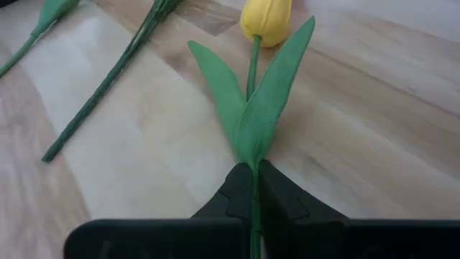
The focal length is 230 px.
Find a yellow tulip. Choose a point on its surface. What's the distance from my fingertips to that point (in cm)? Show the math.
Where the fingertips would meet: pixel (253, 170), depth: about 10.9 cm
Yellow tulip: pixel (266, 14), depth: about 12.9 cm
Forward = object depth - fingertip depth = 12.9 - 10.9 = 2.0 cm
Right of the fingertips: about 0.9 cm
Down from the fingertips: about -8.3 cm
Straight-line distance = sqrt(forward^2 + right^2 + down^2) = sqrt(2.0^2 + 0.9^2 + (-8.3)^2) = 8.6 cm
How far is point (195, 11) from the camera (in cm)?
17.5
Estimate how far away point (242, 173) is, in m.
0.091
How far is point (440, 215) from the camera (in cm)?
8.1
